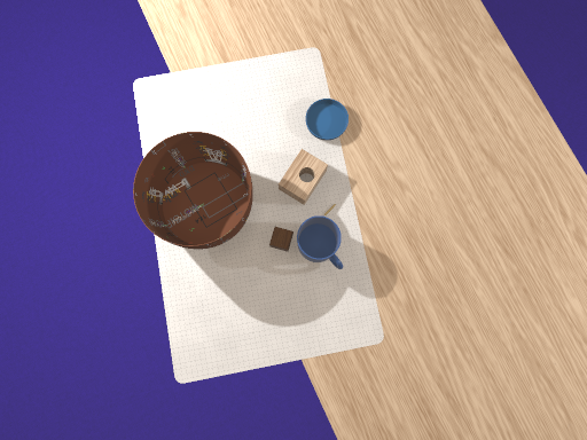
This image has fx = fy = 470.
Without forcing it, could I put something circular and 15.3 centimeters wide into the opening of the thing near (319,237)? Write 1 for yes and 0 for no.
0

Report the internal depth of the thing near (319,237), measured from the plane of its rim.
6.4 centimeters

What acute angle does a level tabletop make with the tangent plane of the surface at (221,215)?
0 deg

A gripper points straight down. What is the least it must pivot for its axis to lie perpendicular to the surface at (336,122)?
0 deg

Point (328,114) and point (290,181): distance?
18.0 centimeters

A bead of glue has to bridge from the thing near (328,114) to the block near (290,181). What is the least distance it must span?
4.5 centimeters

